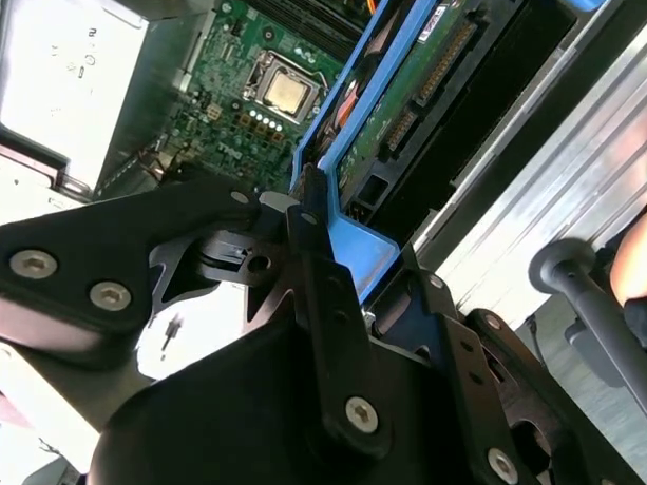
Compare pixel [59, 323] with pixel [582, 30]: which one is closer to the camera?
pixel [59, 323]
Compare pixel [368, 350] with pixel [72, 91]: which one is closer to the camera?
pixel [368, 350]
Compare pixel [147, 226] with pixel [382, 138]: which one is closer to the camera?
pixel [147, 226]
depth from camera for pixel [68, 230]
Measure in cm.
7.6
